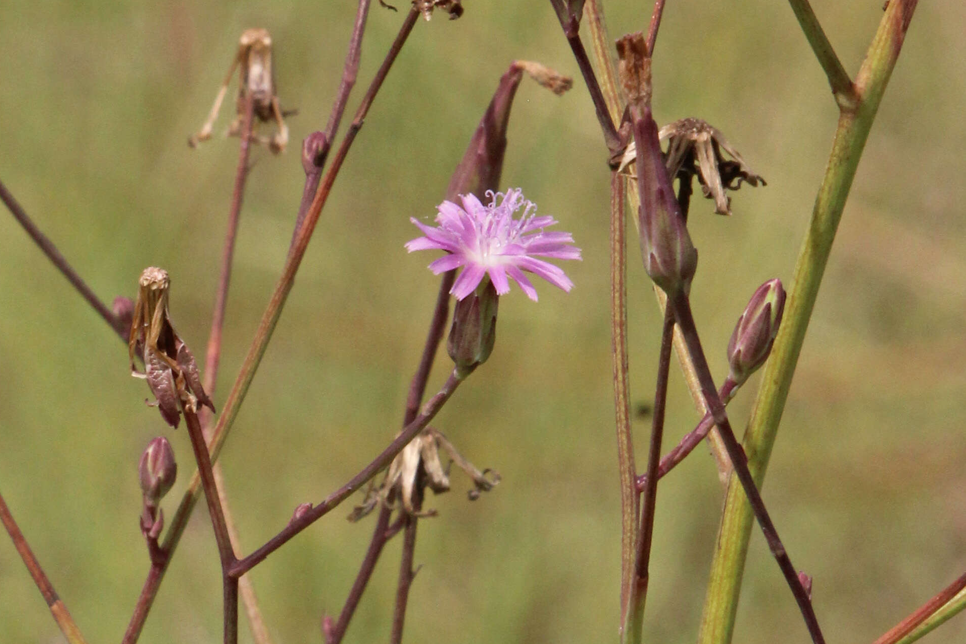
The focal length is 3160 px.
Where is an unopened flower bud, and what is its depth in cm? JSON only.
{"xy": [654, 180], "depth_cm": 21.2}
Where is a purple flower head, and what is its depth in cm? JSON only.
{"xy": [496, 242], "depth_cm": 22.6}
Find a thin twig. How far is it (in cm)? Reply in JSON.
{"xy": [4, 192], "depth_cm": 22.2}
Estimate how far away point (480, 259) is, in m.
0.225
